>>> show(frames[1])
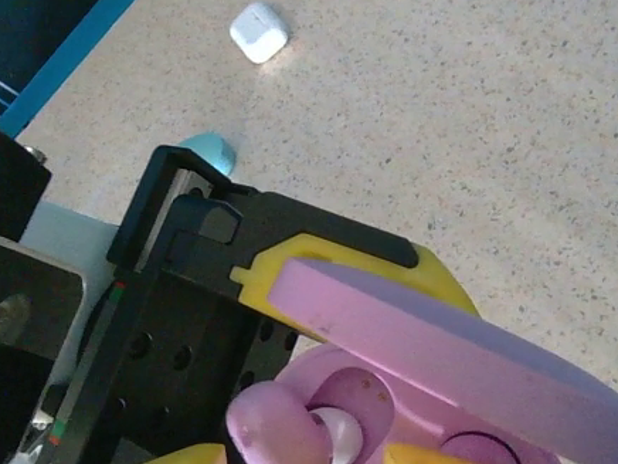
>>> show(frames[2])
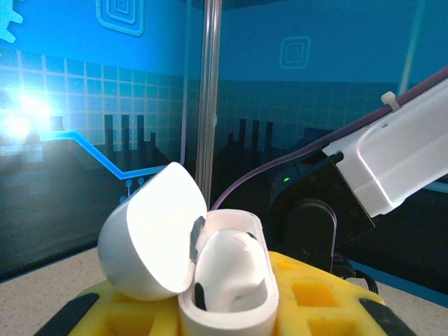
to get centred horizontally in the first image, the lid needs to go left.
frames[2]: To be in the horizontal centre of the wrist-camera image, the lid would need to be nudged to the right.
